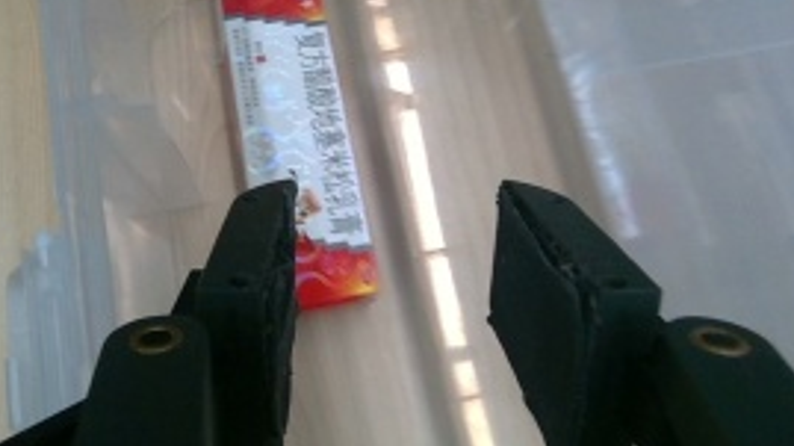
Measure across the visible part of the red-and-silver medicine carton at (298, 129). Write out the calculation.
Real size ≈ 4.0 cm
Opposite edges: (240, 142), (347, 120)
Size in the image = √((347 − 240)² + (142 − 120)²) = 109 px
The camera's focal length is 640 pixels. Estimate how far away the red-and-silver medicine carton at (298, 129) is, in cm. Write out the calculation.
Distance from the camera = focal length × real size / size in the image = 640 × 4.0 / 109 = 23.5 cm
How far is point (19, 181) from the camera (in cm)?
25.1
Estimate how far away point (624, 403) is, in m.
0.08
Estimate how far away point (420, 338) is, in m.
0.24
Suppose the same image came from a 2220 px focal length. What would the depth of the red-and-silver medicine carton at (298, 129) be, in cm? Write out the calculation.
Distance from the camera = focal length × real size / size in the image = 2220 × 4.0 / 109 = 81.5 cm
